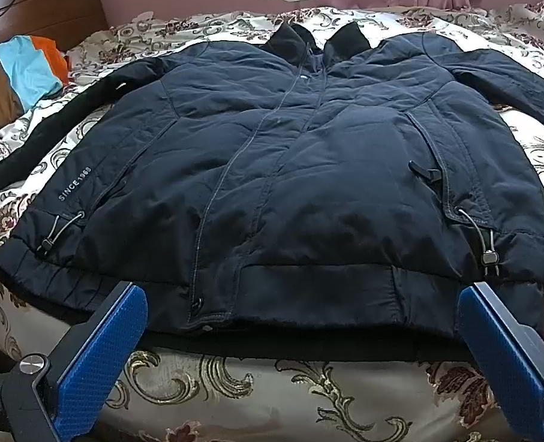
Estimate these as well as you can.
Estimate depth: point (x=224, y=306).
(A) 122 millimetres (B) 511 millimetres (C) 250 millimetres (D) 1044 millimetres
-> C
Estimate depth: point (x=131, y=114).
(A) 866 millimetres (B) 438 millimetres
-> B
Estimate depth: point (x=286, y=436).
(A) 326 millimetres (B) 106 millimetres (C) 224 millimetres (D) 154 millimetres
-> C
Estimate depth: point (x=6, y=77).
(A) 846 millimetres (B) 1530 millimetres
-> A
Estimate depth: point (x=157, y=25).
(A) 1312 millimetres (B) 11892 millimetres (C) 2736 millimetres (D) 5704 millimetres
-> A
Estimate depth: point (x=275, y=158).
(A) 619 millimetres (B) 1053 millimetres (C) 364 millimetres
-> C
